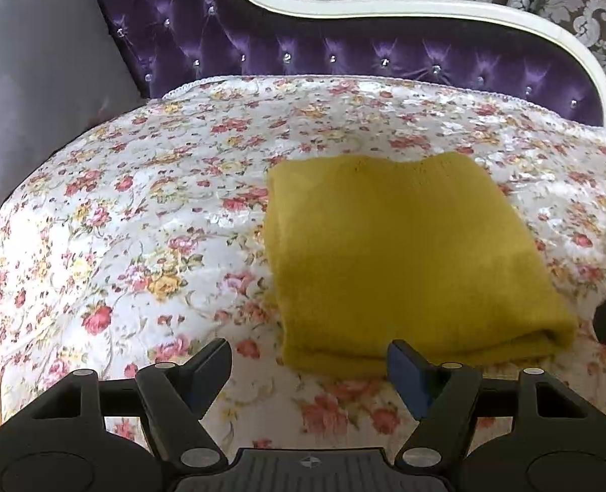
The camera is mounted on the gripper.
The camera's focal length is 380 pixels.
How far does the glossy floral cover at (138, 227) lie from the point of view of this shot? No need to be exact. 31 centimeters
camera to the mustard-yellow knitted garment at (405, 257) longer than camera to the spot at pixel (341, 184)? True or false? false
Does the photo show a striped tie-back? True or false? false
